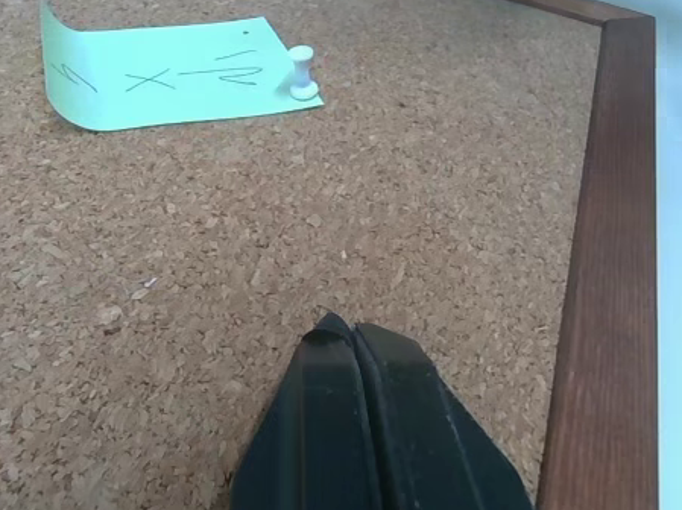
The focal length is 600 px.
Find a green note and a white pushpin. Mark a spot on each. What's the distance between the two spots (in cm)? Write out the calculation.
Green note: at (125, 78), depth ~ 15.7 cm
White pushpin: at (304, 88), depth ~ 16.0 cm
Offset across the image ~ 4.7 cm
Depth offset = 16.0 - 15.7 = 0.3 cm
Straight-line distance = sqrt(offset across the image**2 + depth offset**2) = sqrt(4.7**2 + 0.3**2) = 4.7 cm
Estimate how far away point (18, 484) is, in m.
0.09
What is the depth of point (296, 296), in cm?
11.5
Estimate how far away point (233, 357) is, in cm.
10.4
